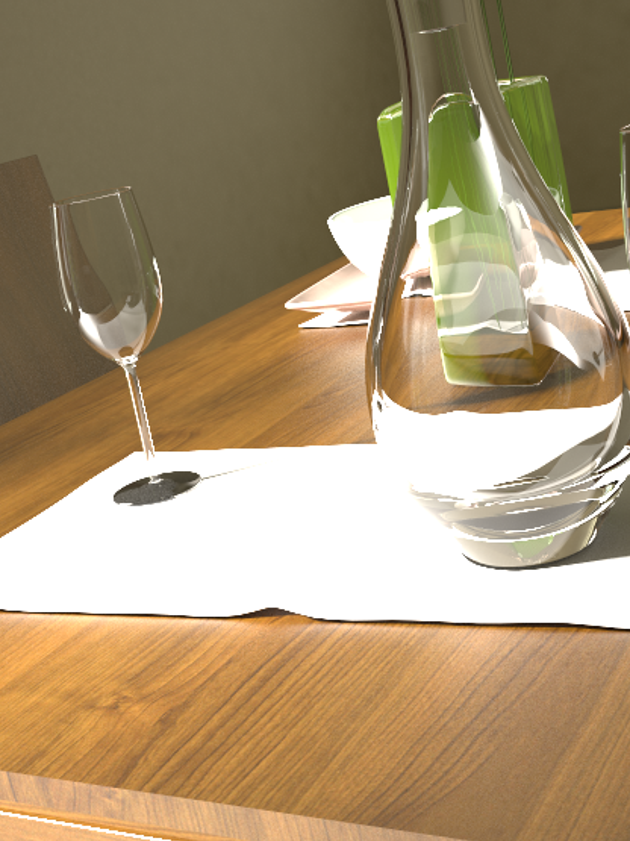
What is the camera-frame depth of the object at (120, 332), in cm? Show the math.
Opposite edges: (90, 195), (158, 503)
Real size across the line of sight ≈ 23.8 cm
Apparent size = √((158 − 90)² + (503 − 195)²) = 315 px
Focal length ≈ 1340 px
Distance from the camera = focal length × real size / apparent size = 1340 × 23.8 / 315 = 101.2 cm
